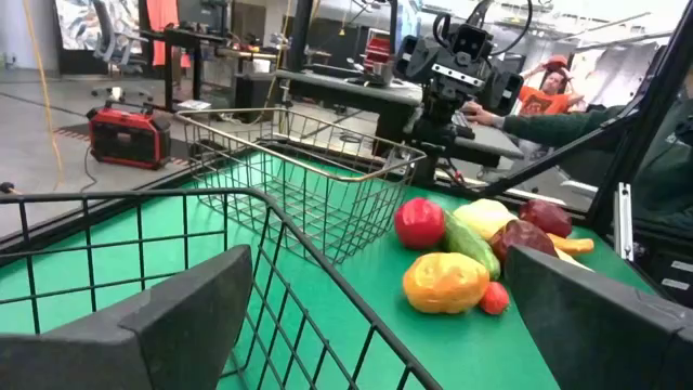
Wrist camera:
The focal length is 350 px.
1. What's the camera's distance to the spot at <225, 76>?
482.7 centimetres
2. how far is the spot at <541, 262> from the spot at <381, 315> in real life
27.8 centimetres
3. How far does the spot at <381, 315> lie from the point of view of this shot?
34.9 centimetres
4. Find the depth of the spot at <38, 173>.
237.2 centimetres
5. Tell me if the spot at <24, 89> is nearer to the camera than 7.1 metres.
yep
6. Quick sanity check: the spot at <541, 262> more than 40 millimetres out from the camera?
yep
